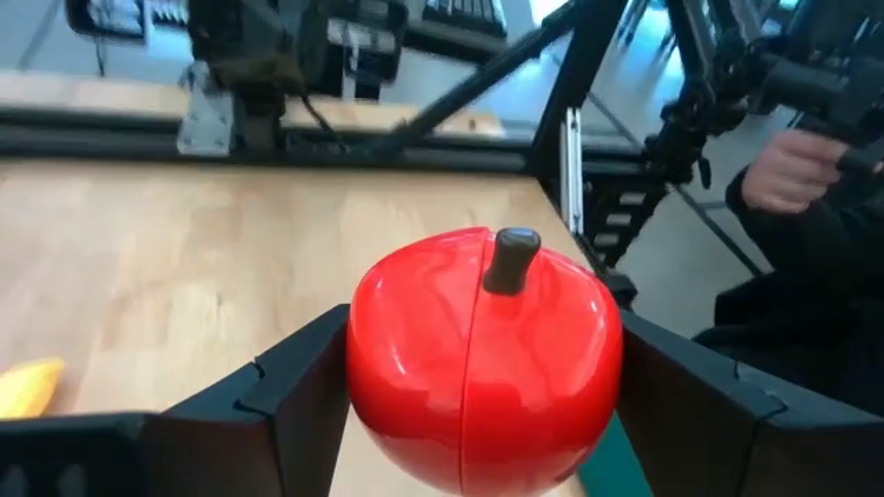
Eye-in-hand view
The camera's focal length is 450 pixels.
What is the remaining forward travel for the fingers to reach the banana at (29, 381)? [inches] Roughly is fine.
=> approximately 5 in
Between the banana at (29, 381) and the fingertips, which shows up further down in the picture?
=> the banana at (29, 381)
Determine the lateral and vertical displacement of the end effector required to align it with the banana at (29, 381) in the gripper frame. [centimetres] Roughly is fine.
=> left by 27 cm, down by 11 cm
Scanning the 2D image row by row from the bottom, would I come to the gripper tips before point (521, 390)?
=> no
